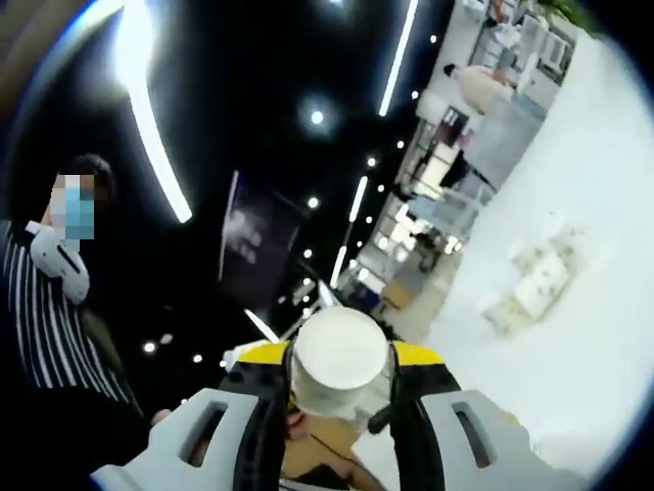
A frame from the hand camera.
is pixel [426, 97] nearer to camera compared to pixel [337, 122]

No

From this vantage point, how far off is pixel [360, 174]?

4.36 m

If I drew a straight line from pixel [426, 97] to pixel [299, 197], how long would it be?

3.89 m

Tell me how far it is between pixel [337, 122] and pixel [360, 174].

1.51 m

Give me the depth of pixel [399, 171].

5.49 m

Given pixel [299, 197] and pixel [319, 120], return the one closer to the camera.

Pixel [319, 120]

